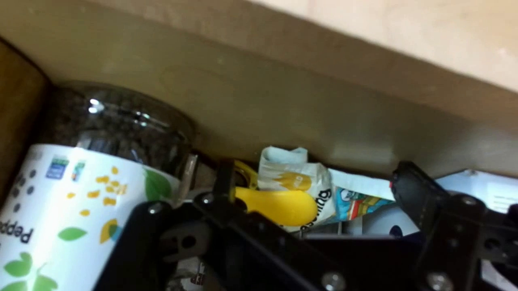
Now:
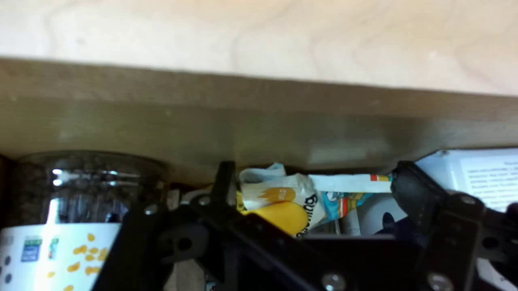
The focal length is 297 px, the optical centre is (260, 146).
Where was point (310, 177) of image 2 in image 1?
[329, 171]
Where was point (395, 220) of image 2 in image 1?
[404, 234]
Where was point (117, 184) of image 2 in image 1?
[148, 126]
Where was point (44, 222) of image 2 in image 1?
[74, 145]
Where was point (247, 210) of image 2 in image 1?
[259, 191]
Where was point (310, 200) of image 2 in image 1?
[324, 194]
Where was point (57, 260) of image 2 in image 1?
[79, 184]
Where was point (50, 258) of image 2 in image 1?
[73, 179]
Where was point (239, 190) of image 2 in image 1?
[256, 169]
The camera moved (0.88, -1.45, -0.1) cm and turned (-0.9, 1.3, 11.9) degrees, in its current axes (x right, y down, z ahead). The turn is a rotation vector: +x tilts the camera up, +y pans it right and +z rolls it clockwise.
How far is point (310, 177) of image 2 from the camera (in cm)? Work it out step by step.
Same point in image 1: (329, 171)
Lens distortion: small
Corrected for the turn = (329, 171) rotated by (0.9, -1.3, -11.9) degrees = (325, 152)
Parallax in y = 152 - 177 = -25 px
Pixels from centre = 152 - 146 = 6 px
Depth = (focal length · move down - pixels from centre · move ahead) / parallax = (297 · (-1.45) - 6 · (-0.1)) / (-25) = (-430.65 - (-0.6)) / (-25) = -430.05 / (-25) = 17.2 cm
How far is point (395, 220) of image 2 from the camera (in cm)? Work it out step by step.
Same point in image 1: (404, 234)
Lens distortion: small
Corrected for the turn = (404, 234) rotated by (0.9, -1.3, -11.9) degrees = (410, 198)
Parallax in y = 198 - 220 = -22 px
Pixels from centre = 198 - 146 = 52 px
Depth = (focal length · move down - pixels from centre · move ahead) / parallax = (297 · (-1.45) - 52 · (-0.1)) / (-22) = (-430.65 - (-5.2)) / (-22) = -425.45 / (-22) = 19.3 cm
